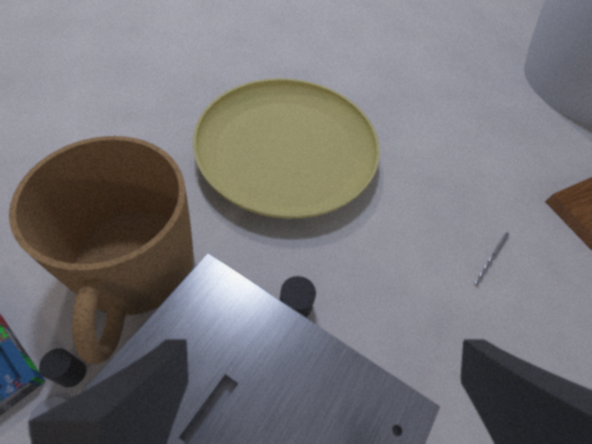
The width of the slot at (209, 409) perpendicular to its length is 9 mm.
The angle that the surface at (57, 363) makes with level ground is 0°.
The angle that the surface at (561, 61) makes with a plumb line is 12°.
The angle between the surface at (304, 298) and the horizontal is 0°.
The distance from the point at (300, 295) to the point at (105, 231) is 144 mm.
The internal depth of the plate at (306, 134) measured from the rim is 14 mm.
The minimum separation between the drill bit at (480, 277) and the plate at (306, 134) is 104 mm.
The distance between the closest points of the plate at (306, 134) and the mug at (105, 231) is 31 mm.
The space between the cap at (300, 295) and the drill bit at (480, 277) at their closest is 119 mm.
